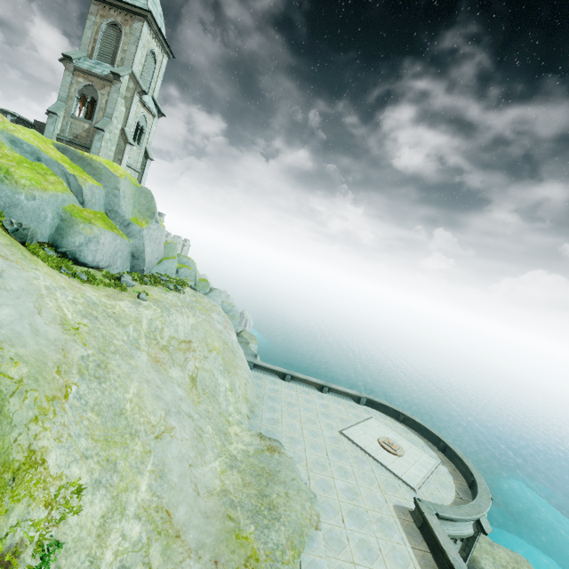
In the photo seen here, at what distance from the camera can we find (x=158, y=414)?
12492 mm

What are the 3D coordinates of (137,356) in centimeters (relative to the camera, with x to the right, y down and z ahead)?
(-726, 358, 1404)

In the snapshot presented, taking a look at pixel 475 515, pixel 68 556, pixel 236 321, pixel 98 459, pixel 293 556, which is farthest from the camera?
pixel 236 321

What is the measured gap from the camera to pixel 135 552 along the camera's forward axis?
28.4 feet

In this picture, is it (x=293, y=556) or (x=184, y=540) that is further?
(x=293, y=556)

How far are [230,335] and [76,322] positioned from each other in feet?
40.3

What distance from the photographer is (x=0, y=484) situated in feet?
24.4

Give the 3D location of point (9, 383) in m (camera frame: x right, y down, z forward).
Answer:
(-7.90, 2.84, 8.16)

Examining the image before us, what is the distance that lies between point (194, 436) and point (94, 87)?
97.1 feet

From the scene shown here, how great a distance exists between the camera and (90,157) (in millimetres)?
20203

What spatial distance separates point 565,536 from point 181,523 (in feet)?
179

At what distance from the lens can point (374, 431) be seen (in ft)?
73.7

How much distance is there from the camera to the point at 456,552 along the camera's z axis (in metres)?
12.6

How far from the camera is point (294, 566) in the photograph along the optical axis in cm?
1047

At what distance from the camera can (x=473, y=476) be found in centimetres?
1930

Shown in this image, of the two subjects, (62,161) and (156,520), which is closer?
(156,520)

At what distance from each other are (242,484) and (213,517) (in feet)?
7.32

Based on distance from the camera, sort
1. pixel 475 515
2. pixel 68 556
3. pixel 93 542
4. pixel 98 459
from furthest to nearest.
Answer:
pixel 475 515 > pixel 98 459 > pixel 93 542 > pixel 68 556

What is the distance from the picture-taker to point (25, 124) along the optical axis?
26.8m

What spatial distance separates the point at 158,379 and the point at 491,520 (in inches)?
2004

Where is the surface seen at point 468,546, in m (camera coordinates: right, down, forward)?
(10.28, 14.60, 15.86)

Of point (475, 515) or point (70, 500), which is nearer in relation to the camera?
point (70, 500)

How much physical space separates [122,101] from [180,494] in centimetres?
3047
